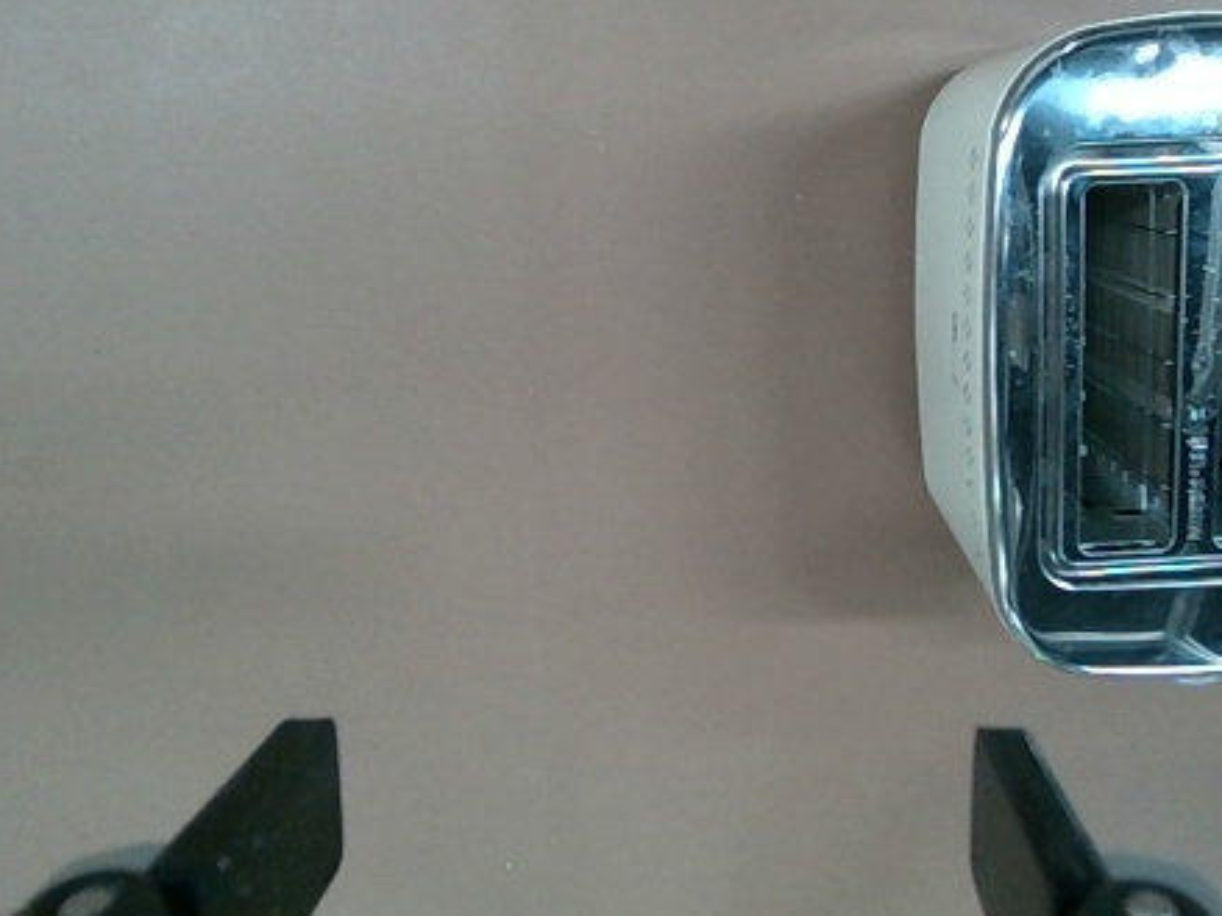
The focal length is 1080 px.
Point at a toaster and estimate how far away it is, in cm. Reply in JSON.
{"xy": [1164, 201], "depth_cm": 40.6}
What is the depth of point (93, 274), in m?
0.56
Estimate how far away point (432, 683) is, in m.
0.61
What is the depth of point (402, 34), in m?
0.54
